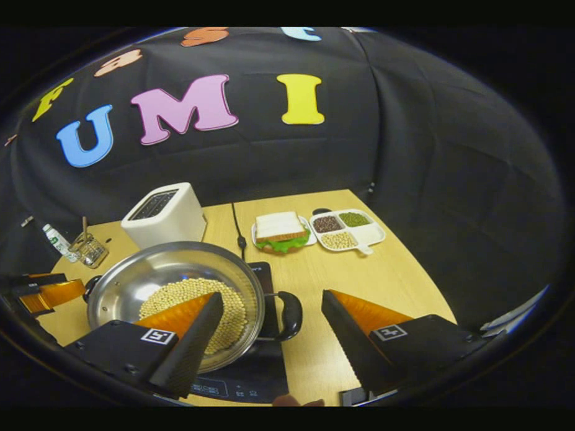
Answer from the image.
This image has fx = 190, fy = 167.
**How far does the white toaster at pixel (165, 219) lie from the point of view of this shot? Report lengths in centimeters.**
About 29.9 cm

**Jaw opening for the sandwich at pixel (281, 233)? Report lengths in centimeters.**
About 10.9 cm

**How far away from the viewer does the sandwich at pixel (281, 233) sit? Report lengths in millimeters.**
About 367 mm

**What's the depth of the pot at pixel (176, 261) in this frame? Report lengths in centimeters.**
About 27.9 cm

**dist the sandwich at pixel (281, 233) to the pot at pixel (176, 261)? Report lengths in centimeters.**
About 20.4 cm

